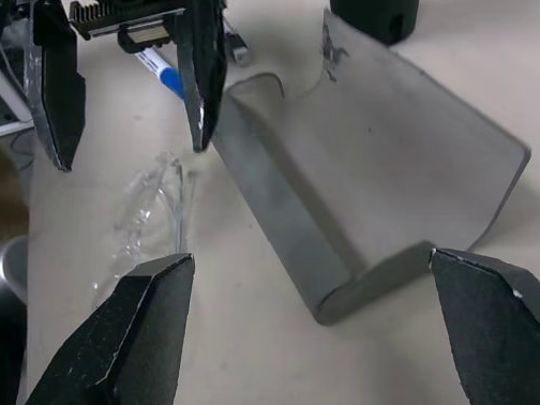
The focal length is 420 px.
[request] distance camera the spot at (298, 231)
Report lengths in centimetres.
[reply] Roughly 17cm.
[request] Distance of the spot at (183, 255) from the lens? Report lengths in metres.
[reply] Roughly 0.10m.
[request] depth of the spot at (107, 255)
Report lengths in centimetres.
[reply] Roughly 22cm.
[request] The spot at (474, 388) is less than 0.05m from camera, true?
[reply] No.
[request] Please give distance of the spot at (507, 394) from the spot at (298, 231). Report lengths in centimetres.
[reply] Roughly 11cm.
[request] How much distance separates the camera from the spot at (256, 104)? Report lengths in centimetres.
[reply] Roughly 24cm.
